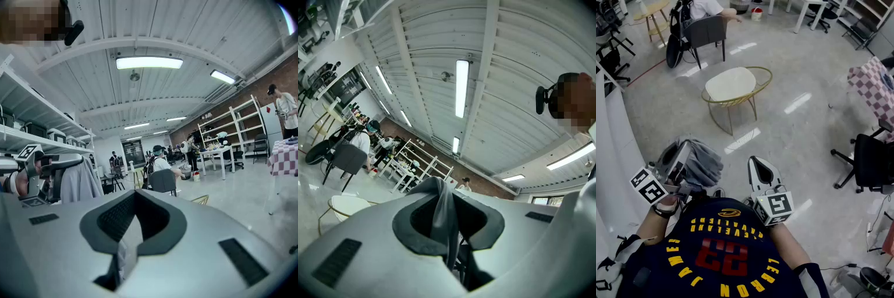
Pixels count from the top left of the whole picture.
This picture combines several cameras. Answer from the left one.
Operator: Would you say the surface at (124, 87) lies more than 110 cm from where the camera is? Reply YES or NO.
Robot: YES
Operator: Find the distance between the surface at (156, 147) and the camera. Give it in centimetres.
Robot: About 175.1 cm
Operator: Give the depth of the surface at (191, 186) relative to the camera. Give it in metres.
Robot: About 2.266 m
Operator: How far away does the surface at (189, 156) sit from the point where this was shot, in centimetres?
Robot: About 335.8 cm
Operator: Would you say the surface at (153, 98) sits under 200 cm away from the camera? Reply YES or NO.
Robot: NO
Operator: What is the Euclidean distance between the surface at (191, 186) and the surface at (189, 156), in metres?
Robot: About 1.371 m
